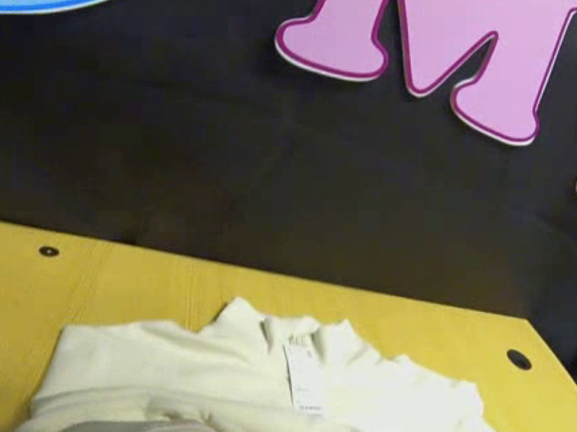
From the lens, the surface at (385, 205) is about 544 millimeters away.
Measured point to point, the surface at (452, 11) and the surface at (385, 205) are 284 millimeters apart.
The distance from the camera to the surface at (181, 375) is 369 millimeters.
